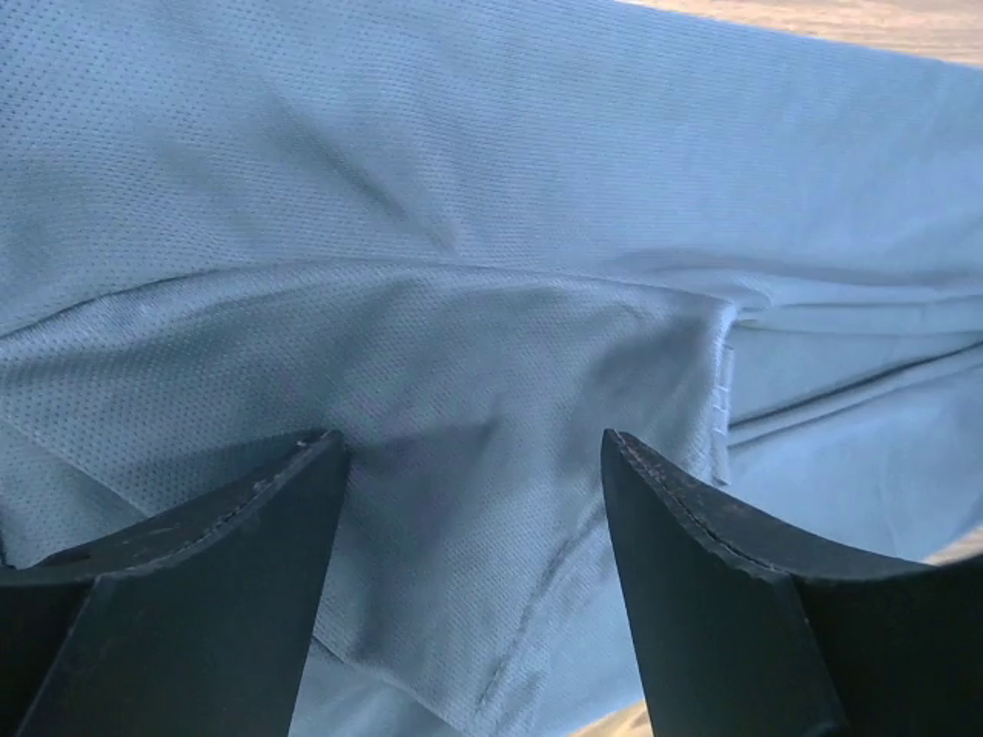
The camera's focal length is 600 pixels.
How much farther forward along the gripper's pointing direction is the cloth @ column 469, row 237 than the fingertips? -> That'd be 46 mm.
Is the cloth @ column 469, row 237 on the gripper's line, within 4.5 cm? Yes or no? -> yes
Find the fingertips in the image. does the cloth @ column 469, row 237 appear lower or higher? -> The cloth @ column 469, row 237 is higher in the image.
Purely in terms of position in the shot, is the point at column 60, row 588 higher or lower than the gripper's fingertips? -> In the shot, the point at column 60, row 588 appears lower than the gripper's fingertips.
